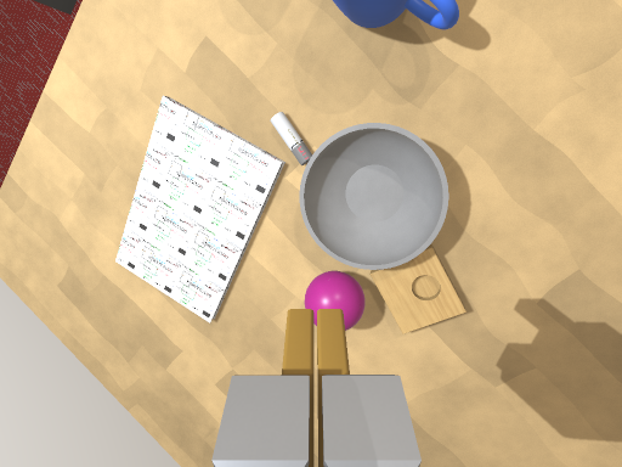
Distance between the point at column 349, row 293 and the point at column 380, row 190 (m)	0.097 meters
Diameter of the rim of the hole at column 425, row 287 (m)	0.025 meters
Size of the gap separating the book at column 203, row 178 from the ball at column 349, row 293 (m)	0.081 meters
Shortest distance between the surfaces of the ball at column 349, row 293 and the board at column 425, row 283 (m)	0.013 meters
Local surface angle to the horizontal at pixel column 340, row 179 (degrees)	36 deg
